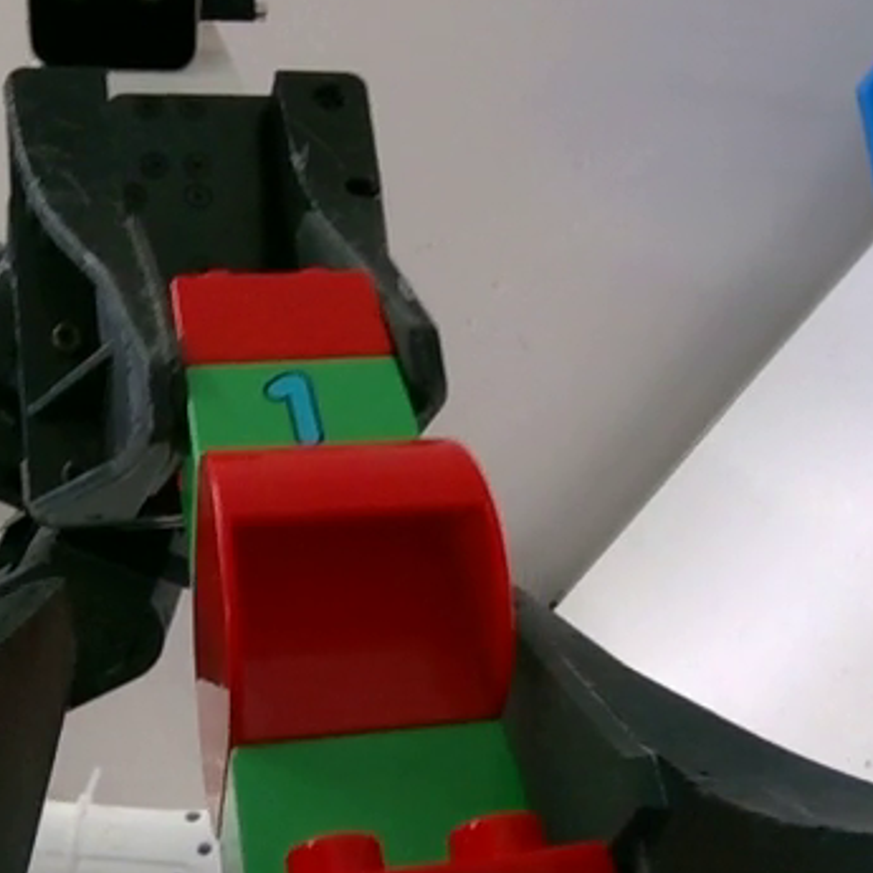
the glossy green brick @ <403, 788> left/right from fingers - Right 0.016 m.
